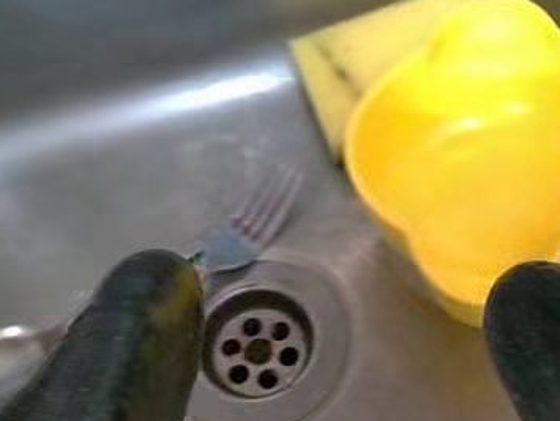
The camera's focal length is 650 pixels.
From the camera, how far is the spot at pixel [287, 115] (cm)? It's 32 cm away.
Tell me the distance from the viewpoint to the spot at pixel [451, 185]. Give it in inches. Roughly 9 in from the viewpoint.
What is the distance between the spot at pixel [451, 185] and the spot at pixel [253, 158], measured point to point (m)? Roughly 0.12 m.
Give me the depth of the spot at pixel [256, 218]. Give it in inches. 12 in, roughly.
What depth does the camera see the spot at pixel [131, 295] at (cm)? 8 cm.
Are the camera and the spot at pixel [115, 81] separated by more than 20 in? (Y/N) N.
